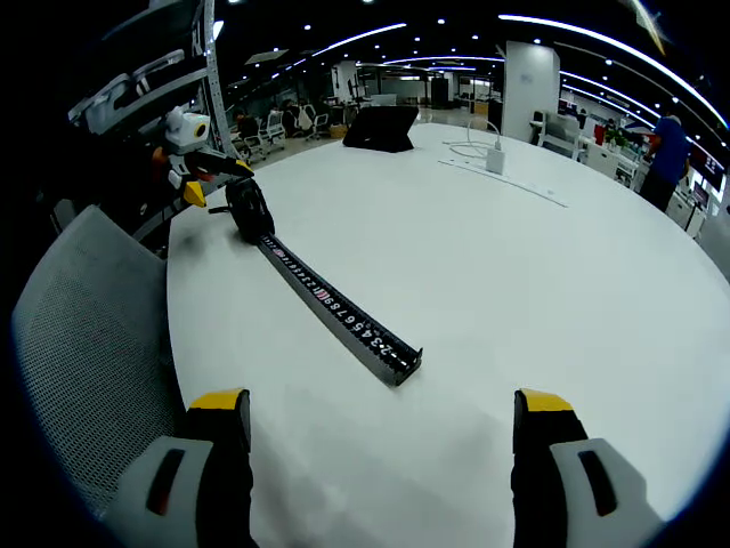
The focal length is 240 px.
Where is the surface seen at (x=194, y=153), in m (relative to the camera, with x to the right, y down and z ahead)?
(-0.315, -0.221, 0.293)

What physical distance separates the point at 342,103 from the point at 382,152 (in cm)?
540.2

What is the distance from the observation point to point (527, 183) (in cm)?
40.8

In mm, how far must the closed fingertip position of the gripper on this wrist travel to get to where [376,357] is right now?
37

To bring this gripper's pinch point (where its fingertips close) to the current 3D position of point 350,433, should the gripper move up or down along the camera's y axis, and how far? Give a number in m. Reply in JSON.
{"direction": "down", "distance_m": 0.039}

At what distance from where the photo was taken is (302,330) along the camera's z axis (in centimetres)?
19.9

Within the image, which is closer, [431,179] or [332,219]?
[332,219]

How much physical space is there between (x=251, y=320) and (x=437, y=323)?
171 millimetres

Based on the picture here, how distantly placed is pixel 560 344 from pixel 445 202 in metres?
0.259

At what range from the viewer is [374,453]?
0.125m

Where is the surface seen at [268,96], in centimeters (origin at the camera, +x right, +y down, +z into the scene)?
(-252.8, -438.1, 413.9)

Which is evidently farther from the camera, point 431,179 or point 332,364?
point 431,179

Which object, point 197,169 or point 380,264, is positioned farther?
point 197,169

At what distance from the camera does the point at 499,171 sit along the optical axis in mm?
415

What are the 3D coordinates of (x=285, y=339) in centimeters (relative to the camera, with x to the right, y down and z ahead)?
(-7.6, 5.1, 19.3)

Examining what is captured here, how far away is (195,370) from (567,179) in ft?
2.669

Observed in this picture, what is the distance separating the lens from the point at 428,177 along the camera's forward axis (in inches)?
16.63

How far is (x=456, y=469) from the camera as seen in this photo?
11.0 cm

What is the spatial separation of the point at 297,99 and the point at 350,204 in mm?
6304

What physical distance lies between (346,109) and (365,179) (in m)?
5.302

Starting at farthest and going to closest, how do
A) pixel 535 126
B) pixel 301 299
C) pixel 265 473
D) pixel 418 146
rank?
pixel 535 126 → pixel 418 146 → pixel 301 299 → pixel 265 473

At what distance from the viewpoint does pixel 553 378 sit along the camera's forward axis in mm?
141

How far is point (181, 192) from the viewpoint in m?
0.254

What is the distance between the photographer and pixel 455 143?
2.123 ft

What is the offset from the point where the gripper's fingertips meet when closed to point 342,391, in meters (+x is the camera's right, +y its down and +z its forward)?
(-0.027, 0.017, 0.033)

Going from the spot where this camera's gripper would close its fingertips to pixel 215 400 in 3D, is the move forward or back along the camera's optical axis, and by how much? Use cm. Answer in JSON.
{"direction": "back", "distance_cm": 5.1}

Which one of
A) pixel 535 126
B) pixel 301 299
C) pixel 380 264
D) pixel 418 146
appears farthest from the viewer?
pixel 535 126
